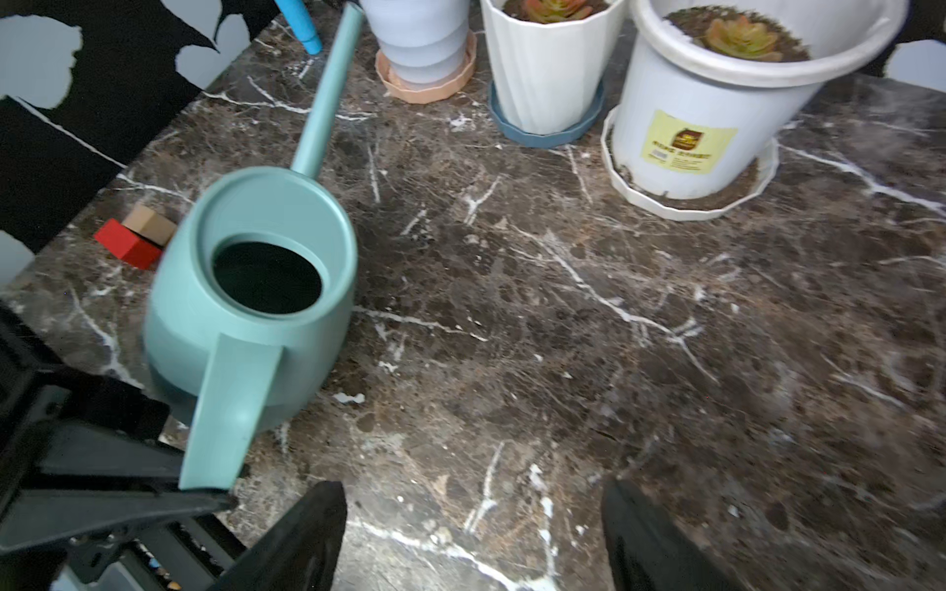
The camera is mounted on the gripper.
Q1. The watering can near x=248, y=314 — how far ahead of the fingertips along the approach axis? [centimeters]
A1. 6.0 centimeters

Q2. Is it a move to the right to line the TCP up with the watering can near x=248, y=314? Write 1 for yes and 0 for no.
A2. 0

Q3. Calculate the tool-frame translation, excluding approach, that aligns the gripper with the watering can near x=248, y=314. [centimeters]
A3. left by 9.4 centimeters, then up by 2.1 centimeters

